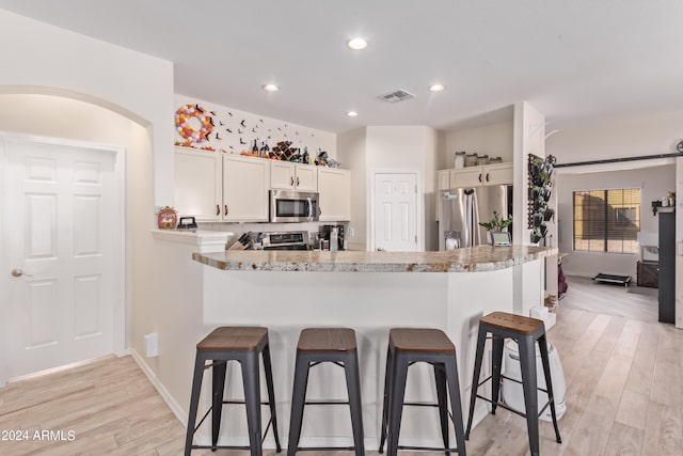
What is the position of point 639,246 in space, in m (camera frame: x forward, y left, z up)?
(6.59, -5.62, -0.34)

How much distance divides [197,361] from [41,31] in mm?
2314

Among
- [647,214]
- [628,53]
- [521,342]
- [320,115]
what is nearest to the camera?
[521,342]

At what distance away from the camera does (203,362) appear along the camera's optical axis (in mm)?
1718

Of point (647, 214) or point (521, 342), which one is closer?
point (521, 342)

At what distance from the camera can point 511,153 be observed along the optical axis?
447 centimetres

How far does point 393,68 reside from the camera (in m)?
2.97

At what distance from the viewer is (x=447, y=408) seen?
1932 mm

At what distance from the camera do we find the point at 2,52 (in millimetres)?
2096

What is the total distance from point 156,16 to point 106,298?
258cm

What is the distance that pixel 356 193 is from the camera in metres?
4.94

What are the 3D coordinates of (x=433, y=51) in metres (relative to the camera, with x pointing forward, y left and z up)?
(2.67, -0.70, 1.34)

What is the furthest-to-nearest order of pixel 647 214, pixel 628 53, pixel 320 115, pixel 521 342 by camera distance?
1. pixel 647 214
2. pixel 320 115
3. pixel 628 53
4. pixel 521 342

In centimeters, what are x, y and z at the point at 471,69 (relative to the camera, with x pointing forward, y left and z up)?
(298, -111, 135)

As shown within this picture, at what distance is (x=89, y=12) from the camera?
214 centimetres

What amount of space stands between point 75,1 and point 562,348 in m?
4.77

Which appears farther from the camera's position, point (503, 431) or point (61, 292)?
point (61, 292)

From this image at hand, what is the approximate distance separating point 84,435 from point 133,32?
2.63 m

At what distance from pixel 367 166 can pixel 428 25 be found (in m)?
2.53

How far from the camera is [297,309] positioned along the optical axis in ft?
6.68

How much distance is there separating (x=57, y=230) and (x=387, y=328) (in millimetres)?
3026

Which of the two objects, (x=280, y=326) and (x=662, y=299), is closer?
(x=280, y=326)

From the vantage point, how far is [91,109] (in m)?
3.21
